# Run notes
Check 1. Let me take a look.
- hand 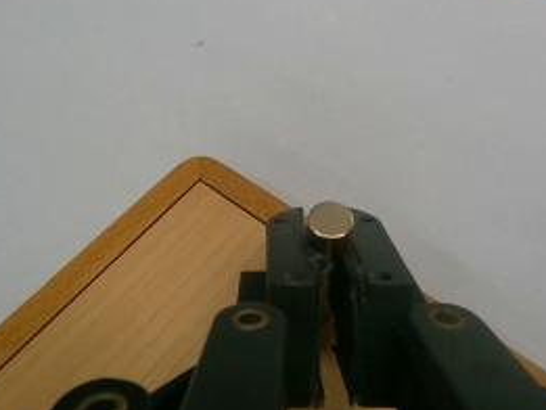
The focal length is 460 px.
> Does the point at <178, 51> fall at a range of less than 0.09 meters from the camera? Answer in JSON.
{"result": false}
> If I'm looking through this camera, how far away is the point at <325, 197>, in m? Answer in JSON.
{"result_m": 0.155}
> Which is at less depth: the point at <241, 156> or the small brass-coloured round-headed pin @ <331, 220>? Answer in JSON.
{"result": "small brass-coloured round-headed pin @ <331, 220>"}
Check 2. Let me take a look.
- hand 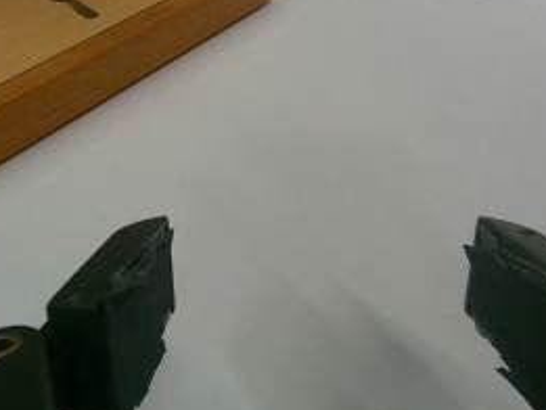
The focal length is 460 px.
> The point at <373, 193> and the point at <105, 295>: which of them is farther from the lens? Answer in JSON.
{"result": "point at <373, 193>"}
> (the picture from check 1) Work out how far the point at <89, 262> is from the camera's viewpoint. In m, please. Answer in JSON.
{"result_m": 0.133}
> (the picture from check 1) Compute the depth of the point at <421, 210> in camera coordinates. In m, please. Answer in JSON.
{"result_m": 0.152}
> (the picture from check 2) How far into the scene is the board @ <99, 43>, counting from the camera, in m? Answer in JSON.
{"result_m": 0.170}
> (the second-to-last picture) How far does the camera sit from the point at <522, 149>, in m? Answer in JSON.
{"result_m": 0.167}
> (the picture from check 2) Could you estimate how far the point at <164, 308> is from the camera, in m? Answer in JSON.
{"result_m": 0.089}
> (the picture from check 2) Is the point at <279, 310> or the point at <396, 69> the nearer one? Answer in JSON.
{"result": "point at <279, 310>"}
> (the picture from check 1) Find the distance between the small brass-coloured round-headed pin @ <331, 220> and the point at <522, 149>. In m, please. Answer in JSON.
{"result_m": 0.111}
